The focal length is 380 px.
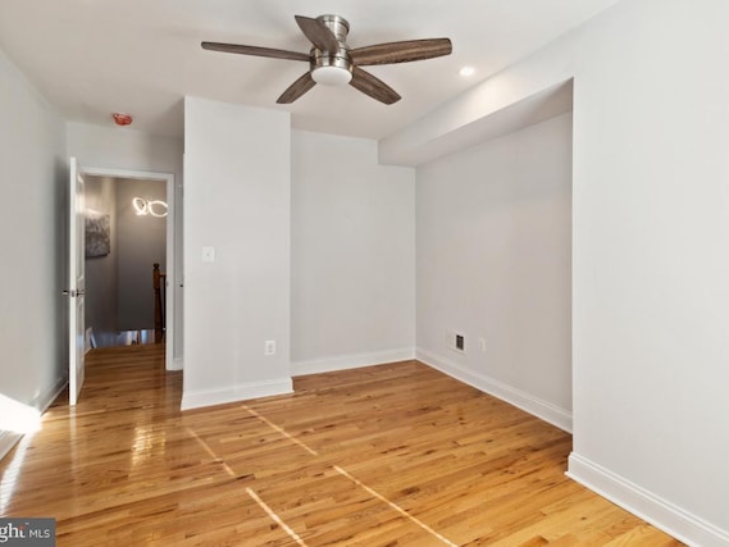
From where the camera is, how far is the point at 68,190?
3848 millimetres

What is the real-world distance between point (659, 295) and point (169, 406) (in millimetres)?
3465

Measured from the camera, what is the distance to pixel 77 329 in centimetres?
337

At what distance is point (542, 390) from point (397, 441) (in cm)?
123

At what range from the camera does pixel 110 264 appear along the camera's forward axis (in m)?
6.86

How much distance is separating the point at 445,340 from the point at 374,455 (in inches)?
74.8

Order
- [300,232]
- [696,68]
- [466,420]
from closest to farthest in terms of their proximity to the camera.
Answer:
[696,68] < [466,420] < [300,232]

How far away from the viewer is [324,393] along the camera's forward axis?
3.48 meters

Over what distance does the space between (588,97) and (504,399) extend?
2.38 metres

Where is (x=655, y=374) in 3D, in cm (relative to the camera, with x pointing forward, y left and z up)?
(178, -138, -48)

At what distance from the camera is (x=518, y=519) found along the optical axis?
1.82 metres

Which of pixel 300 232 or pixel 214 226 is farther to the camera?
pixel 300 232

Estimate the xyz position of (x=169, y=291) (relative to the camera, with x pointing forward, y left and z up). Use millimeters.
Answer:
(4276, 2122, -197)

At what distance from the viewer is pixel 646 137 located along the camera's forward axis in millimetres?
1789

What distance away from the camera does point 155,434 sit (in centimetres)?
273

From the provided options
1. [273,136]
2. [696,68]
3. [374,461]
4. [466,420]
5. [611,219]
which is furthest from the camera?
[273,136]

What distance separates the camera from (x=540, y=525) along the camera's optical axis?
1.78 m

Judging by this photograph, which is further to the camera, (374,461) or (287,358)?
(287,358)

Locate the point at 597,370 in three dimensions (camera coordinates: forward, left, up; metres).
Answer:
(2.03, -1.26, -0.52)

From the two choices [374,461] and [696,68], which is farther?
[374,461]

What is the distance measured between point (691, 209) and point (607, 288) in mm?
518

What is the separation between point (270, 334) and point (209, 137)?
1.76 meters

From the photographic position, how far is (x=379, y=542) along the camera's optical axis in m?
1.69
